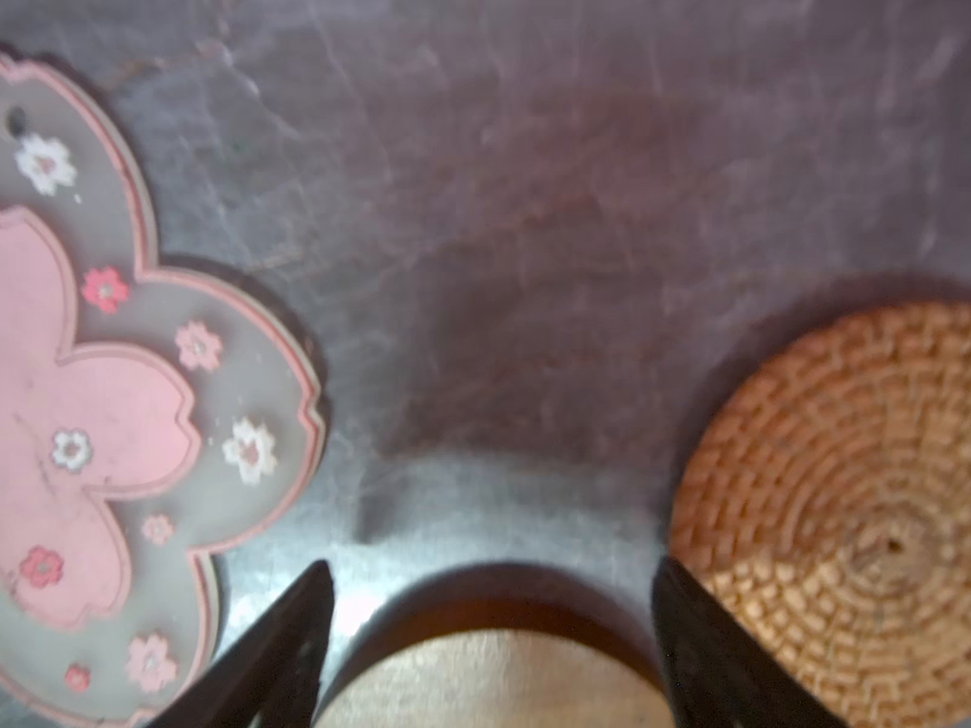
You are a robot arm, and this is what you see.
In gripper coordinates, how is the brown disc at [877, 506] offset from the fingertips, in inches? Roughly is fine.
right 4, up 1, forward 0

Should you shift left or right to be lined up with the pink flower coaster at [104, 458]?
left

